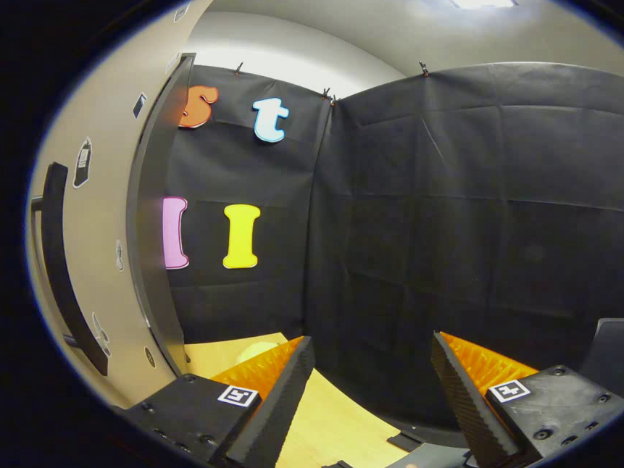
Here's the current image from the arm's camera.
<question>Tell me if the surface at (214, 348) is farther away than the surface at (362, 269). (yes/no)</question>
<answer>no</answer>
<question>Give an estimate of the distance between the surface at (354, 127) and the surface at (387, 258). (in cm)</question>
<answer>75.8</answer>
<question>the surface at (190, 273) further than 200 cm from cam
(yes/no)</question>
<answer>no</answer>
